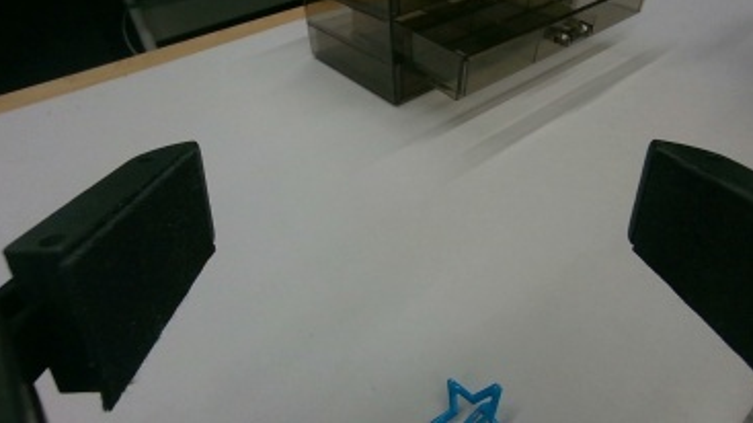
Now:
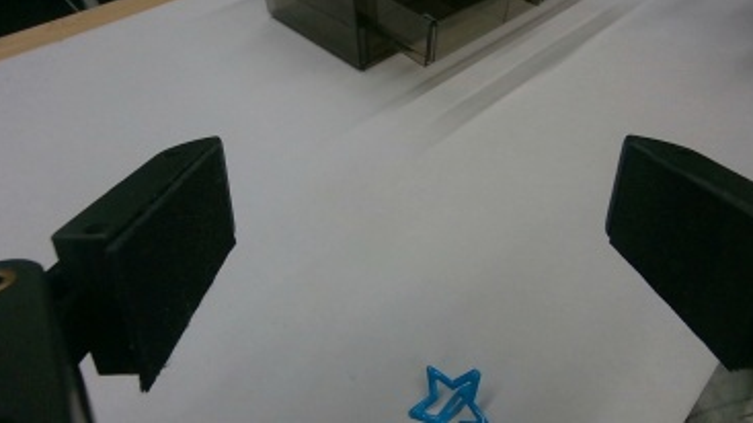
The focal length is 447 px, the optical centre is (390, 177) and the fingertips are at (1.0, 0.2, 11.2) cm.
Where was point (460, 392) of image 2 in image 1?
[481, 408]
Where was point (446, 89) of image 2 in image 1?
[477, 123]
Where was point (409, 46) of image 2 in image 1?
[444, 83]
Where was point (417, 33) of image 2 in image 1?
[450, 70]
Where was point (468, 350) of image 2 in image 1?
[493, 368]
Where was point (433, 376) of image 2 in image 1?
[454, 390]
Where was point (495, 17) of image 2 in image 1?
[526, 58]
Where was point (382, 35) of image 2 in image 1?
[418, 73]
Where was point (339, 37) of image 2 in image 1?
[376, 75]
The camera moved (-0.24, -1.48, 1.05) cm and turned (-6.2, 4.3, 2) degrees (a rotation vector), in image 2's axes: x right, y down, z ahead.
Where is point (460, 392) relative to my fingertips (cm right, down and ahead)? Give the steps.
In image 1: (481, 408)
Lens distortion: small
Corrected for the turn = (481, 408) rotated by (6.2, -4.3, -2) degrees = (450, 345)
Disparity in y = 345 - 392 = -47 px
Pixels from centre = 345 - 177 = 168 px
Depth = (focal length * move down - pixels from centre * move ahead) / disparity = (447 * (-1.48) - 168 * 1.05) / (-47) = (-661.56 - 176.4) / (-47) = -837.96 / (-47) = 17.8 cm
Right of the camera = (x - centre x) * depth / focal length = (460 - 390) * 17.8 / 447 = 2.8 cm
Down from the camera = (y - centre y) * depth / focal length = (392 - 177) * 17.8 / 447 = 8.6 cm
From the fingertips = (right, down, depth) - fingertips = (2.8, 8.6, 17.8) - (1.0, 0.2, 11.2) = (1.8, 8.4, 6.6) cm
If I closed now, would that point be between the fingertips? no
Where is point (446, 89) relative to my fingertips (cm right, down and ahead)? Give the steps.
In image 1: (477, 123)
Lens distortion: small
Corrected for the turn = (477, 123) rotated by (6.2, -4.3, -2) degrees = (441, 72)
Disparity in y = 72 - 89 = -17 px
Pixels from centre = 72 - 177 = -105 px
Depth = (focal length * move down - pixels from centre * move ahead) / disparity = (447 * (-1.48) - (-105) * 1.05) / (-17) = (-661.56 - (-110.25)) / (-17) = -551.31 / (-17) = 32.4 cm
Right of the camera = (x - centre x) * depth / focal length = (446 - 390) * 32.4 / 447 = 4.1 cm
Down from the camera = (y - centre y) * depth / focal length = (89 - 177) * 32.4 / 447 = -6.4 cm
From the fingertips = (right, down, depth) - fingertips = (4.1, -6.4, 32.4) - (1.0, 0.2, 11.2) = (3.1, -6.6, 21.2) cm
If I closed now, would that point be between the fingertips? no
